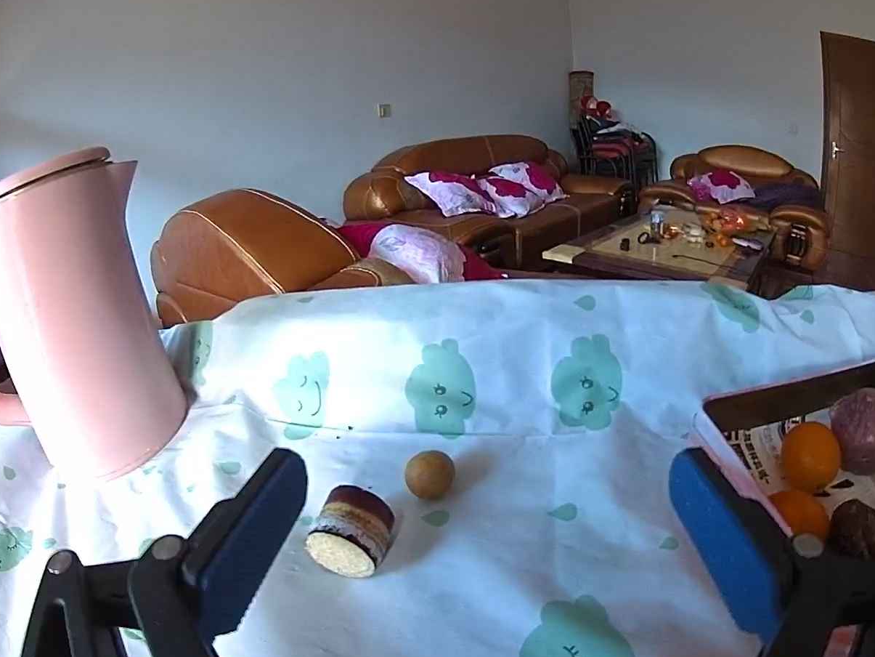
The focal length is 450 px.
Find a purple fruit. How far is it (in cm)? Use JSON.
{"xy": [865, 418], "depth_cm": 17.5}
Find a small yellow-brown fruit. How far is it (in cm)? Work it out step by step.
Position in the image: (429, 473)
Edge pixels: (404, 475), (454, 475)
Span in the image = 454 - 404 = 50 px
Physical span: about 2.5 cm
Depth = focal length * physical span / span in the image = 450 * 2.5 / 50 = 22.5 cm
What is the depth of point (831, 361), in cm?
24.4
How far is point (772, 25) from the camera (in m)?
2.76
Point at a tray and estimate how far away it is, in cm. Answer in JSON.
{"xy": [752, 421], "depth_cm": 22.3}
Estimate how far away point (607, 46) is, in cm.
380.9
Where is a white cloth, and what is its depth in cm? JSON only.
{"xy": [563, 394], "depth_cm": 27.4}
